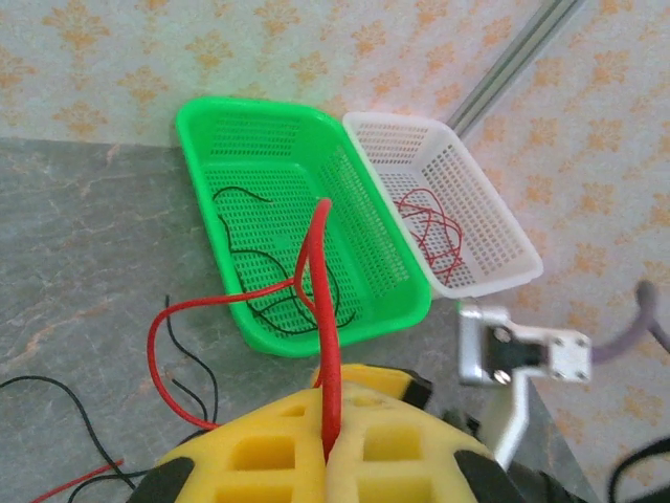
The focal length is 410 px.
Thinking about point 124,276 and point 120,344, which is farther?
point 124,276

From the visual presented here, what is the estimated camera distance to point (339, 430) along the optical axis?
7.0 cm

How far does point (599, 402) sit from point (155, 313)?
0.662 metres

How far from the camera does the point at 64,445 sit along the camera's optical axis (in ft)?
1.201

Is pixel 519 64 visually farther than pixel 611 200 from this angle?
Yes

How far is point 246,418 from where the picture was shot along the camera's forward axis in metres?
0.074

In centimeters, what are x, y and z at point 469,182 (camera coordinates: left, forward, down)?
(-25.7, 75.6, -12.8)

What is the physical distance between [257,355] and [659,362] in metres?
0.551

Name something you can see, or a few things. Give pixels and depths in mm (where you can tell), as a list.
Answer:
- white basket [419,124]: 759 mm
- red cable [319,272]
- green basket [262,104]: 596 mm

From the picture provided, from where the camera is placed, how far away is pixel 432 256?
2.347 ft

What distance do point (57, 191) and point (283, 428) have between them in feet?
1.779

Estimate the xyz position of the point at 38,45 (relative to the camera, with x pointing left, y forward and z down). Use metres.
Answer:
(0.312, 0.436, -0.221)

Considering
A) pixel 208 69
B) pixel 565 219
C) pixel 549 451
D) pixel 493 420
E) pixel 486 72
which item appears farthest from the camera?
pixel 486 72

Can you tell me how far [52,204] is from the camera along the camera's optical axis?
48.3 centimetres

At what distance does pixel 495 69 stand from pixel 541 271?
1.166 feet

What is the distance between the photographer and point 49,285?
1.422 ft

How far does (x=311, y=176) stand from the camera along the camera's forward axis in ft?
2.256

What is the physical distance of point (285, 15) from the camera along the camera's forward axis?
50.8 centimetres
